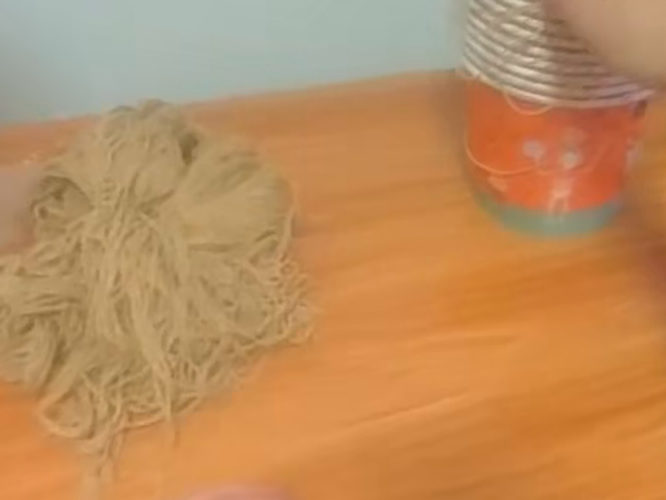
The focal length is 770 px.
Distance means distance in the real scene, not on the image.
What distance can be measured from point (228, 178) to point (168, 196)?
0.05 metres

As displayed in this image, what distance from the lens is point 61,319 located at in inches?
20.54

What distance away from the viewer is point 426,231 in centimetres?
61.5

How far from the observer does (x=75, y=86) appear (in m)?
0.78

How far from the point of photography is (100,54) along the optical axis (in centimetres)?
78.2

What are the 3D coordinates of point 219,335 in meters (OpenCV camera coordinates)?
(-0.069, 0.055, 0.503)

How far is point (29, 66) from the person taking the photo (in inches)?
29.71

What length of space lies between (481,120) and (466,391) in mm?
201

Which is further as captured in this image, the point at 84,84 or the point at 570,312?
the point at 84,84

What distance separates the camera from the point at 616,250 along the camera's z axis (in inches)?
22.02

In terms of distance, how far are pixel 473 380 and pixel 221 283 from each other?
0.585ft

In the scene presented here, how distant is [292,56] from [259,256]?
0.35 meters

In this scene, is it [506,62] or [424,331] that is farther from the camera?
[424,331]

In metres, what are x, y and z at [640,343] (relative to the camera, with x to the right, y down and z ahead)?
(0.208, 0.063, 0.491)

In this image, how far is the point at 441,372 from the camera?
51.5 centimetres

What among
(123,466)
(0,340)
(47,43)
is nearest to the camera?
(123,466)

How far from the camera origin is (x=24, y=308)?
1.692 ft

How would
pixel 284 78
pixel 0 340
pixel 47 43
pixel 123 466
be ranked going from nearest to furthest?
pixel 123 466
pixel 0 340
pixel 47 43
pixel 284 78

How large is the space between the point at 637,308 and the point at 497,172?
5.83 inches

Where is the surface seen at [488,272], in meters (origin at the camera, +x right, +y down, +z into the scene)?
(0.119, 0.017, 0.573)

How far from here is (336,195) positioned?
66.5 centimetres

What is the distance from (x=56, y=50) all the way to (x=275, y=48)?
0.20m
